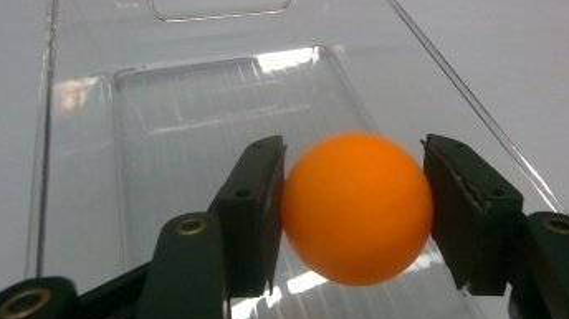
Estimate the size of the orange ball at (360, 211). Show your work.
Actual size ~ 3.5 cm
Endpoints: (304, 155), (410, 261)
Size in the image = sqrt((410 - 304)**2 + (261 - 155)**2) = 150 px
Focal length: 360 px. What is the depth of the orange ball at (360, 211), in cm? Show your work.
Depth = focal length * actual size / size in the image = 360 * 3.5 / 150 = 8.4 cm
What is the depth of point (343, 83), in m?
0.262
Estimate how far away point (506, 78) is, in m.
0.296
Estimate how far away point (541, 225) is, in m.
0.066
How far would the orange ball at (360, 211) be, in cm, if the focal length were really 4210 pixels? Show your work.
Depth = focal length * actual size / size in the image = 4210 * 3.5 / 150 = 98.2 cm
